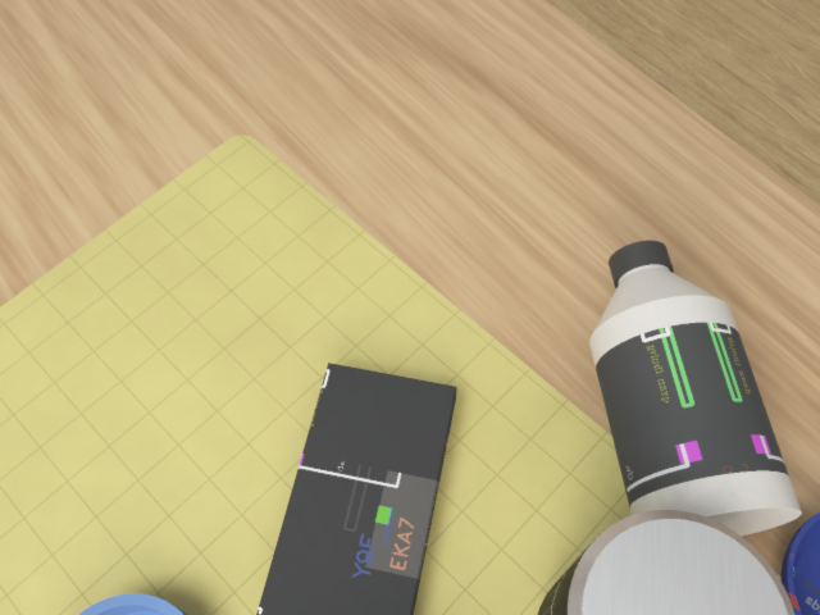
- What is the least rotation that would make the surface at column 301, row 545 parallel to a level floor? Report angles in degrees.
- about 0°
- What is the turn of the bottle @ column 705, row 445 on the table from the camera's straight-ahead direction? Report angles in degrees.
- about 3°
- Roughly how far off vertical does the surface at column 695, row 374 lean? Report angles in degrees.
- about 84°
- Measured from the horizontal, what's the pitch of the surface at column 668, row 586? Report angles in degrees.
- about 0°
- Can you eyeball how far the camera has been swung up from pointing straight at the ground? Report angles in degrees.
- about 28°
